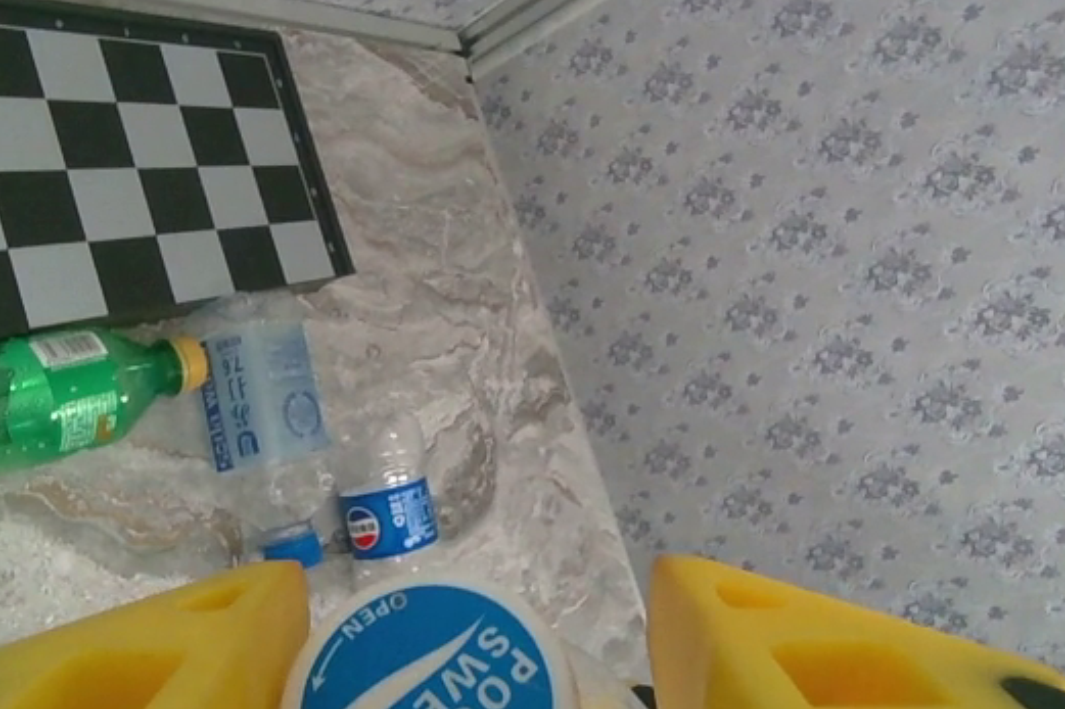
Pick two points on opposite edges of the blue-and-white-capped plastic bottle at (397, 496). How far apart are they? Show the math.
Actual span: about 5.7 cm
Endpoints: (342, 506), (431, 491)
Apparent span = sqrt((431 - 342)^2 + (506 - 491)^2) = 90 px
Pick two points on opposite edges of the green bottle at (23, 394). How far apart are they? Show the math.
Actual span: about 5.7 cm
Endpoints: (10, 341), (40, 462)
Apparent span = sqrt((40 - 10)^2 + (462 - 341)^2) = 125 px
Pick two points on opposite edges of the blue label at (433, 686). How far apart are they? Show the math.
Actual span: about 2.3 cm
Endpoints: (305, 686), (552, 686)
Apparent span = 552 - 305 = 247 px
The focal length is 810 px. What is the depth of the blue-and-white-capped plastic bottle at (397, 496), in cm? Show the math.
Distance from the camera = focal length * actual span / apparent span = 810 * 5.7 / 90 = 51.3 cm
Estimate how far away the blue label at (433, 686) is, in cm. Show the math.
Distance from the camera = focal length * actual span / apparent span = 810 * 2.3 / 247 = 7.5 cm
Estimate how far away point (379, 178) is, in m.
0.66
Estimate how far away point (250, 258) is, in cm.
48.8
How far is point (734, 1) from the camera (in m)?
0.71
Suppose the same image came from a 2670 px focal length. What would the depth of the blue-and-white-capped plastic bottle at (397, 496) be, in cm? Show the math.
Distance from the camera = focal length * actual span / apparent span = 2670 * 5.7 / 90 = 169.1 cm
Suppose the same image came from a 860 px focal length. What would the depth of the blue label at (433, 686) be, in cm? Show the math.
Distance from the camera = focal length * actual span / apparent span = 860 * 2.3 / 247 = 8.0 cm
